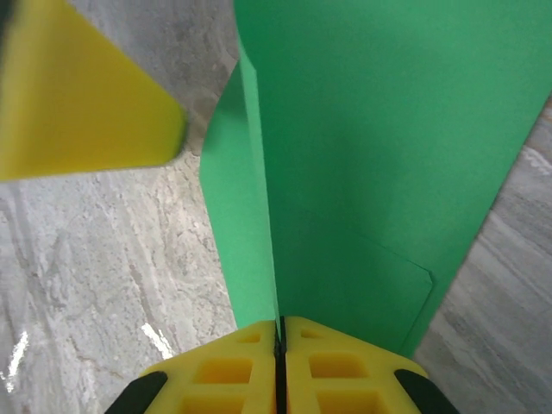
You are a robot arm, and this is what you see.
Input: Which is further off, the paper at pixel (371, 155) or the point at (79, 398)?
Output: That would be the point at (79, 398).
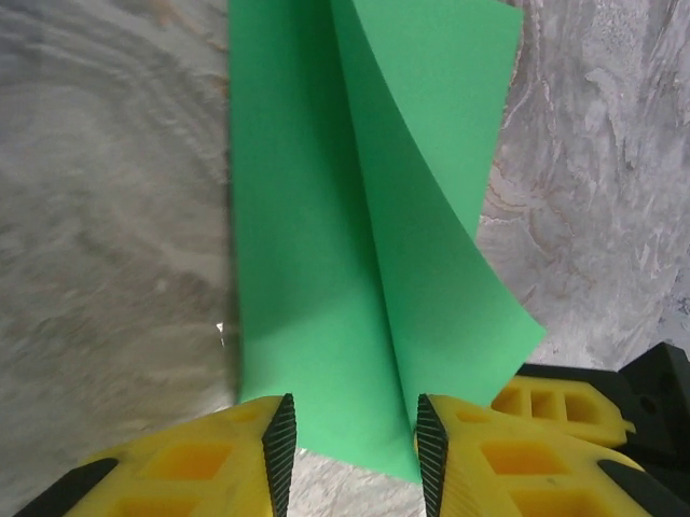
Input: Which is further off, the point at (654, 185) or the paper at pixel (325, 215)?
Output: That would be the point at (654, 185).
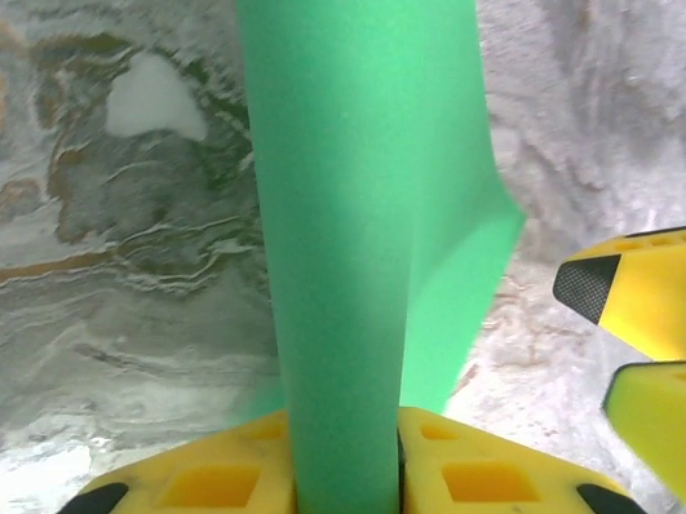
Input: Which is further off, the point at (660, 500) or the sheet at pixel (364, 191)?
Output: That would be the point at (660, 500).
